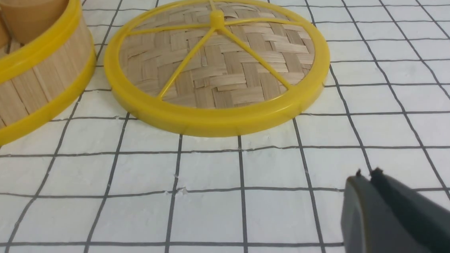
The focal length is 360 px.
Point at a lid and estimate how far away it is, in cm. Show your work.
Position in the image: (216, 65)
Opposite edges: (104, 67), (329, 67)
Size in pixels = 329 - 104 = 225 px
Actual size ~ 21.6 cm
Depth = focal length * actual size / size in pixels = 360 * 21.6 / 225 = 34.6 cm
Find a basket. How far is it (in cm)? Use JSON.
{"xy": [25, 82], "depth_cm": 29.0}
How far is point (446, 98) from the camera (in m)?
0.331
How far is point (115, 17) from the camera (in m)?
0.455
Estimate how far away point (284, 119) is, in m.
0.310
